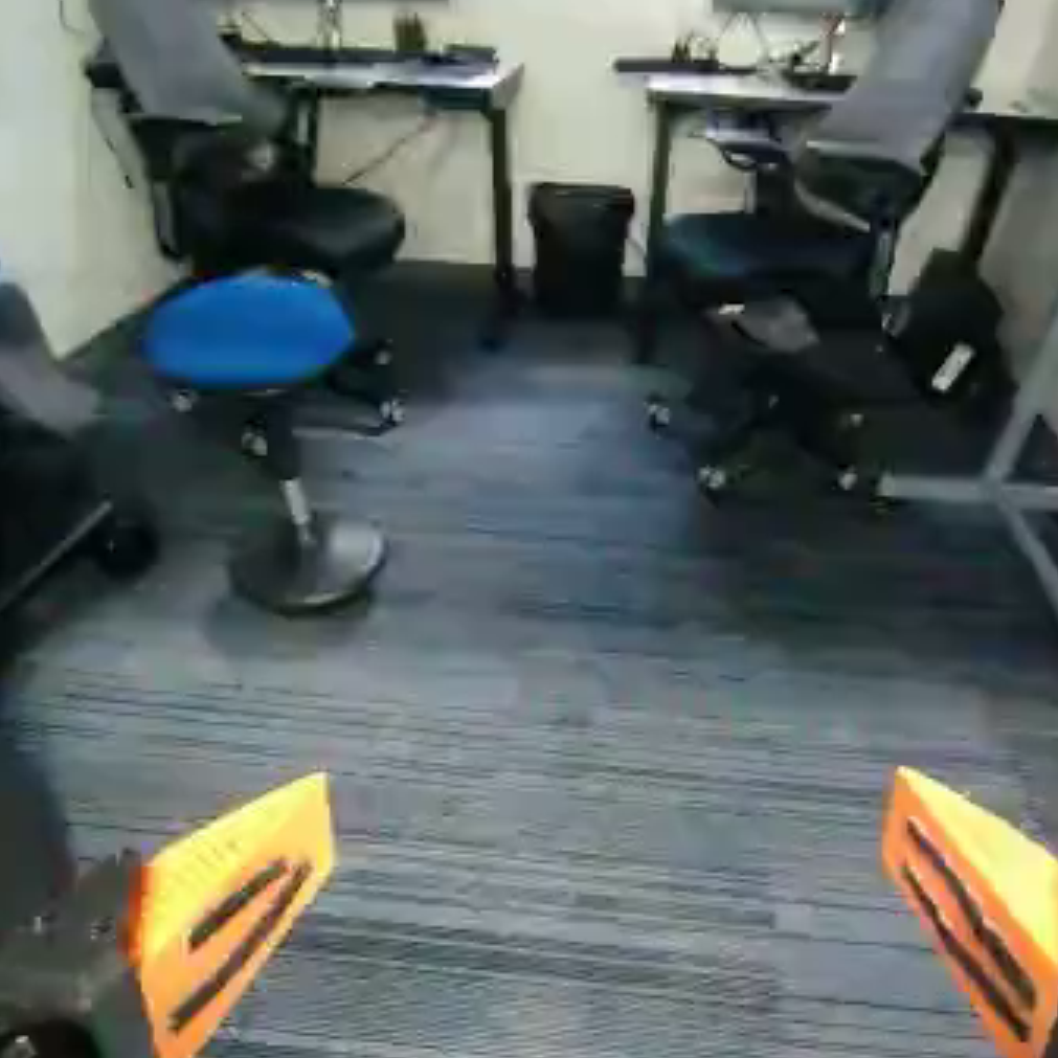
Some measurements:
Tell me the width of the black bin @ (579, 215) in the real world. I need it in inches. 12.2 inches.
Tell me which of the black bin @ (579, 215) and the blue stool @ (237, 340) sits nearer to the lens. The blue stool.
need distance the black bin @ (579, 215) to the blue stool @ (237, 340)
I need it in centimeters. 173.2 centimeters.
